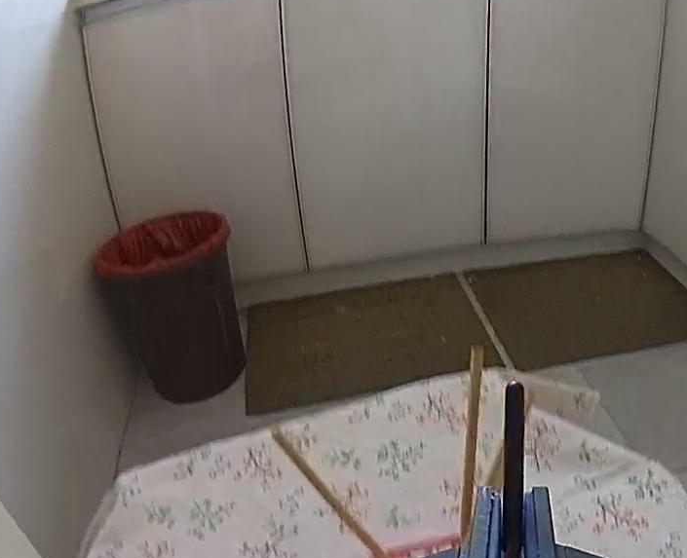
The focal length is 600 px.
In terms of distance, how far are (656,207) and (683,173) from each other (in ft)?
0.518

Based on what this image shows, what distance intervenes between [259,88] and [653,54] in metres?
0.837

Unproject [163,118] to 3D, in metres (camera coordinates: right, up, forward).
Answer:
(-0.377, 0.324, 1.153)

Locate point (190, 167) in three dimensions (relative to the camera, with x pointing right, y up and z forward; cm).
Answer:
(-32.4, 23.0, 120.9)

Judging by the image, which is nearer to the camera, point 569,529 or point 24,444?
point 569,529

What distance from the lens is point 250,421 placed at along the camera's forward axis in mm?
1072

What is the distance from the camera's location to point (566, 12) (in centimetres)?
110.0

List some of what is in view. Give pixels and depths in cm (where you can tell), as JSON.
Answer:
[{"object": "floral tablecloth", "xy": [206, 551], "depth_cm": 51.9}, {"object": "pink holder", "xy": [417, 550]}]

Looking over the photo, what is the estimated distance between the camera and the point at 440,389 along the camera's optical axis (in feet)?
2.126

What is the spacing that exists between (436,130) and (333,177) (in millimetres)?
231

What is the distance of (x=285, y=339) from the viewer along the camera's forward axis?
1.275 meters

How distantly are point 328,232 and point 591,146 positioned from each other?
0.614m

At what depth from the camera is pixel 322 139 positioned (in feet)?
3.963

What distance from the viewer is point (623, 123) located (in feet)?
4.016

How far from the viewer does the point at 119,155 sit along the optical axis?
3.864 feet

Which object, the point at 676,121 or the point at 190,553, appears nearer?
the point at 190,553

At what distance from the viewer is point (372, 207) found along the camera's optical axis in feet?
4.239

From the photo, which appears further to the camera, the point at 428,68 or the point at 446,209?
the point at 446,209
